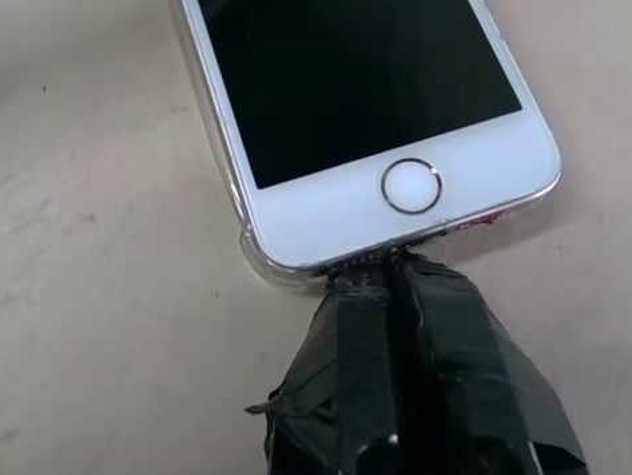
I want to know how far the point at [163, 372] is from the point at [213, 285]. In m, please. I'd say 0.018 m.
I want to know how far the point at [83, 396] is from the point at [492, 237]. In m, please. I'd say 0.081 m.
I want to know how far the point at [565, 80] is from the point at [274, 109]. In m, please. I'd say 0.063 m.
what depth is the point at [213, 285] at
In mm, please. I'd estimate 100 mm.
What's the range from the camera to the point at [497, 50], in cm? That's 10.6 cm.
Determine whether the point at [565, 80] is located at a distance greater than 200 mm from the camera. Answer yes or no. no
